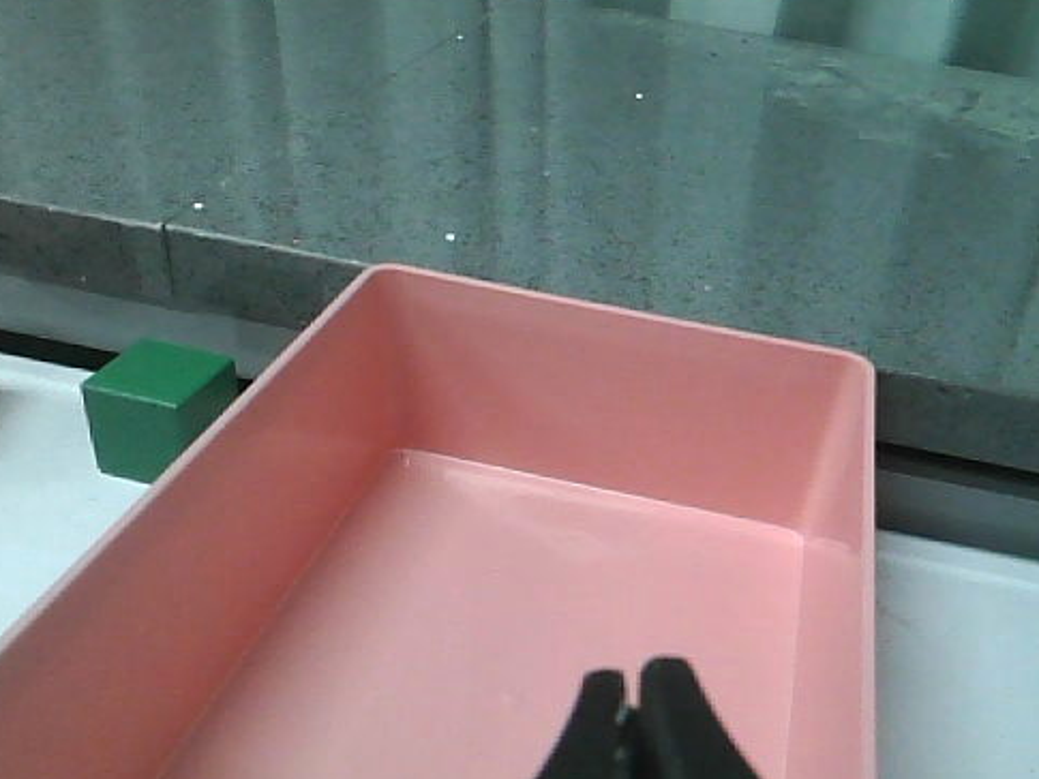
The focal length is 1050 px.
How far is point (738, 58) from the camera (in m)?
0.94
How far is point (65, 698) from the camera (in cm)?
31.3
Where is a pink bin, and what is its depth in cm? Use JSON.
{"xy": [277, 707], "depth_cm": 40.2}
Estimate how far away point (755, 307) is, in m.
0.54
